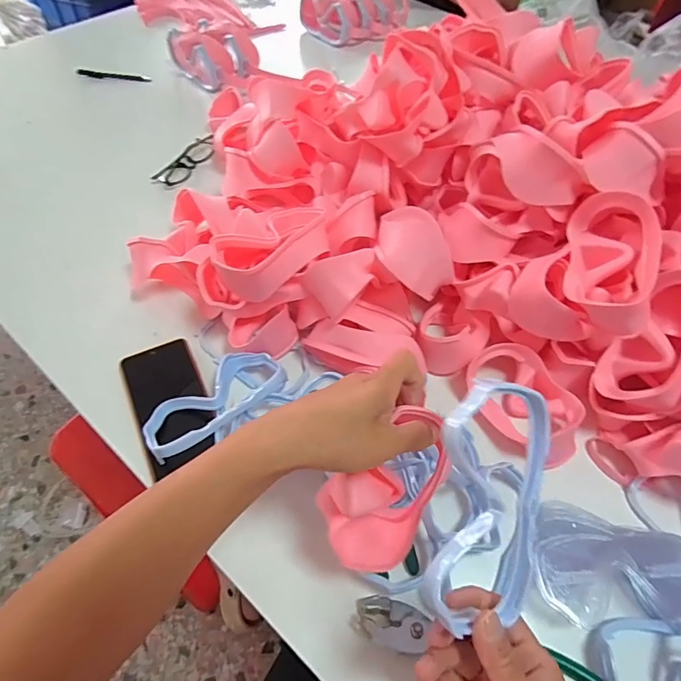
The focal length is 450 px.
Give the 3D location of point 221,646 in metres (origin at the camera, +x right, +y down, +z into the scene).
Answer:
(-0.267, 0.689, 1.022)

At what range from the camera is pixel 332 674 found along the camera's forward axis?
1.225 ft

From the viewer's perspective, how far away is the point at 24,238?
69.0 centimetres

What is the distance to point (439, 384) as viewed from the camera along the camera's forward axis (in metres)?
0.54

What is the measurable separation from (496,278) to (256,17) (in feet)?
3.53

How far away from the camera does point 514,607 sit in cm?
28.1

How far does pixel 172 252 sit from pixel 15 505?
1.05 m

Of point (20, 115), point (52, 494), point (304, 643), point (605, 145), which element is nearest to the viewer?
point (304, 643)

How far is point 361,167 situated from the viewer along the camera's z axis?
1.815 feet

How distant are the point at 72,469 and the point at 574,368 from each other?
0.82 metres

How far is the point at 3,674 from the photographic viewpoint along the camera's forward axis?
22.2 cm

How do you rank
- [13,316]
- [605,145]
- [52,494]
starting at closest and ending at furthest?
[605,145] → [13,316] → [52,494]

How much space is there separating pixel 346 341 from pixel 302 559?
0.705ft

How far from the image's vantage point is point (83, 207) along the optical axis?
769 millimetres

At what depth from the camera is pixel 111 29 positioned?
100.2 cm

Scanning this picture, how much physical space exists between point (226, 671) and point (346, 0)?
4.940 ft

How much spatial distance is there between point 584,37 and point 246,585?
2.307 ft

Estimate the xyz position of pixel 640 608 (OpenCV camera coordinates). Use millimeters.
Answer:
(268, 240, 407)

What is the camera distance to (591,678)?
372 mm

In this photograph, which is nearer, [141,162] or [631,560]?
[631,560]

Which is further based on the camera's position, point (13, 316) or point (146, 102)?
point (146, 102)

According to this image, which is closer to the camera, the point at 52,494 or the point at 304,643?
the point at 304,643

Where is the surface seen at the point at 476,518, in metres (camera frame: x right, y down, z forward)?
(0.129, 0.168, 0.430)
